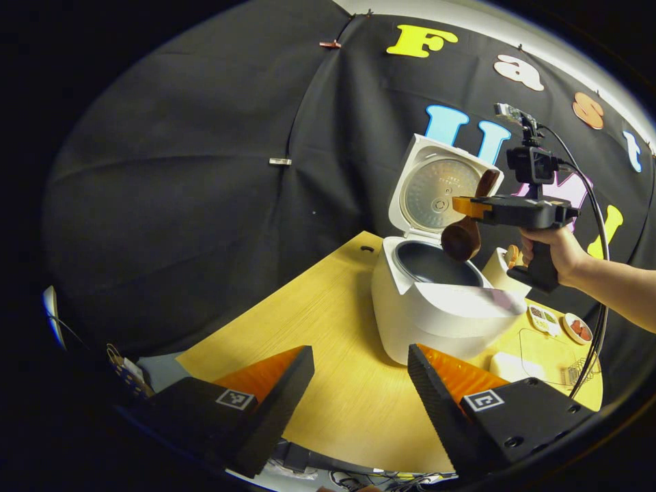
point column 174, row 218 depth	54.7 cm.
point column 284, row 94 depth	63.3 cm.
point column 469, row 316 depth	22.5 cm.
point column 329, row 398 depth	25.4 cm.
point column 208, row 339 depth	30.7 cm.
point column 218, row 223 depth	70.7 cm.
